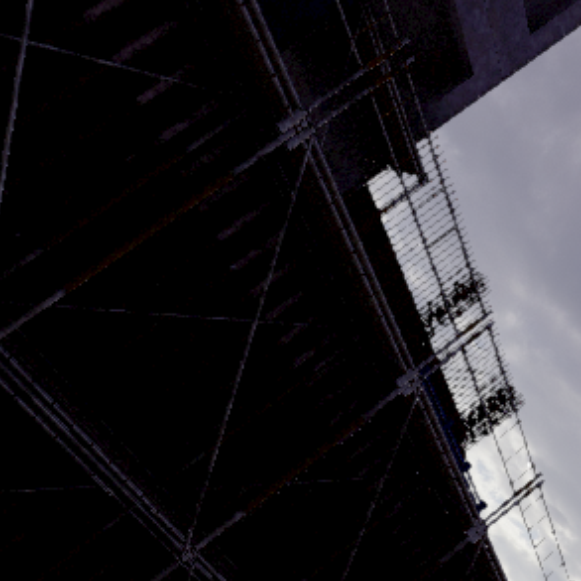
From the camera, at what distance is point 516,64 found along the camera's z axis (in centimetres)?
1639

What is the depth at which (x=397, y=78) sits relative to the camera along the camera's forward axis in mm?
18969

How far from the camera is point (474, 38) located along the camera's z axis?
51.1 ft

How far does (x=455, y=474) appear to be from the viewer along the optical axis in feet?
34.9

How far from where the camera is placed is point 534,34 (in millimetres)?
16338
